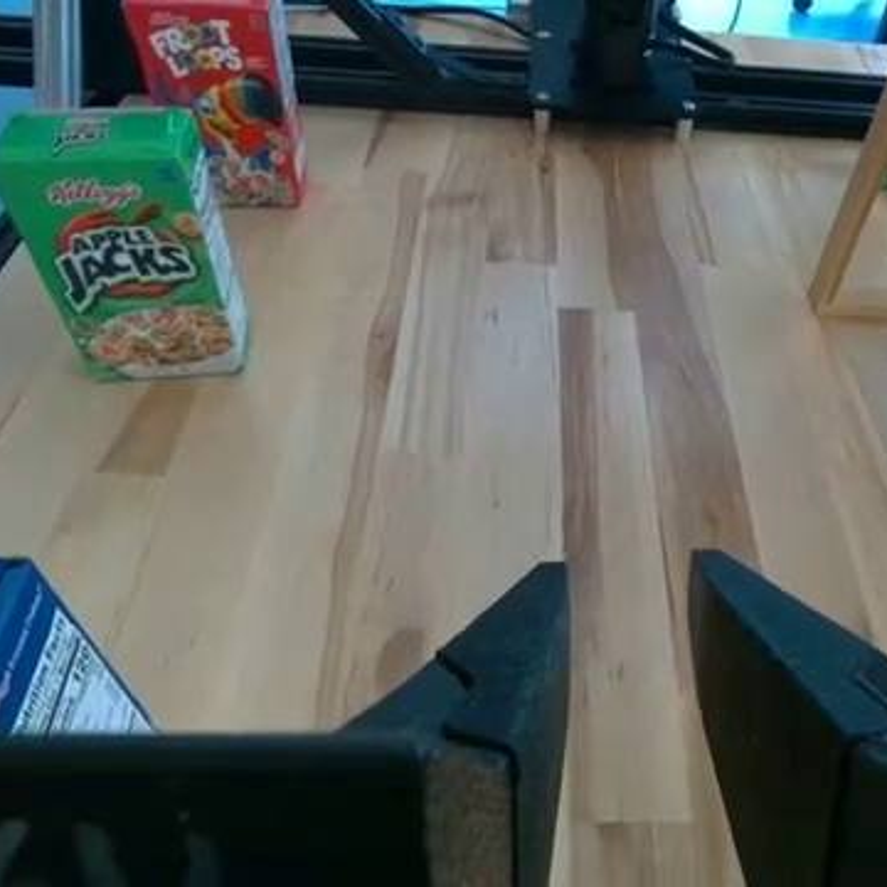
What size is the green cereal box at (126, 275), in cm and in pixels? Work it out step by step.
Physical span ~ 12.6 cm
Opposite edges: (84, 111), (153, 378)
Span in the image = sqrt((153 - 84)**2 + (378 - 111)**2) = 276 px
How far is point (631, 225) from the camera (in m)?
0.527
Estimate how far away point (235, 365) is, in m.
0.406
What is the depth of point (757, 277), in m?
0.498
